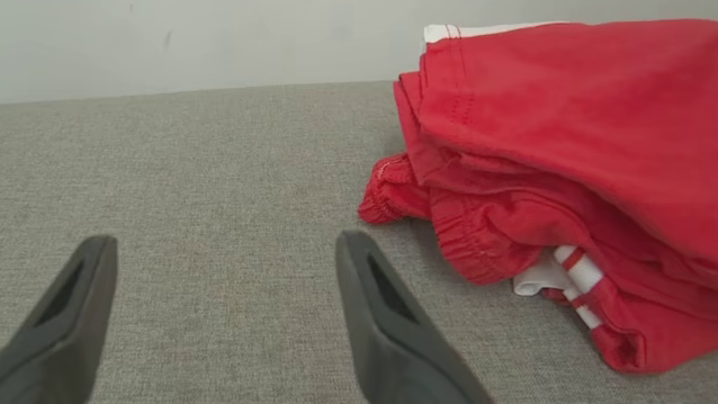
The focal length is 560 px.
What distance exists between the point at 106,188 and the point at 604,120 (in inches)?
9.00

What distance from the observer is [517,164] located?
20.0 cm

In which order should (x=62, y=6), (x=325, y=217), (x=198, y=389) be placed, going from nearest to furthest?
(x=198, y=389)
(x=325, y=217)
(x=62, y=6)

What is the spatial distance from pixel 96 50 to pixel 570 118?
1.596 ft

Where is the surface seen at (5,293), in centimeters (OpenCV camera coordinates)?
(-14.8, 3.9, 20.8)

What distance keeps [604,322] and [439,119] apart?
9.0 centimetres

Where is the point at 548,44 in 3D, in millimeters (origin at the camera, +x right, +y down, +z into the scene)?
(85, -73, 275)

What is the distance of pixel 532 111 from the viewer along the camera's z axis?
22.2 centimetres

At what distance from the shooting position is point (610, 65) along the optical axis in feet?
0.807

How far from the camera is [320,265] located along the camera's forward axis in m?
0.239

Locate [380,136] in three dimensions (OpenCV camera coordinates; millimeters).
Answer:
(12, -39, 342)

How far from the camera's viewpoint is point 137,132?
1.105 ft

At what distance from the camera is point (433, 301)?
0.753 feet

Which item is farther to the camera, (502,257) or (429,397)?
(502,257)

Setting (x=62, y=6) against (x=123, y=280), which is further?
(x=62, y=6)

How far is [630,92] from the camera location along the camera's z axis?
0.229 metres

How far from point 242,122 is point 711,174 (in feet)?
0.810

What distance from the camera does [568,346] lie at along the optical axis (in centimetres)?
21.9

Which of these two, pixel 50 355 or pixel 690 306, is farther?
pixel 690 306

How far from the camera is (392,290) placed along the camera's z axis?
0.096 meters

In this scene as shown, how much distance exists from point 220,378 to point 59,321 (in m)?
0.124

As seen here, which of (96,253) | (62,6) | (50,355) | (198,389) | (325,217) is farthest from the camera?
(62,6)

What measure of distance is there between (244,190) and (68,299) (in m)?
0.202
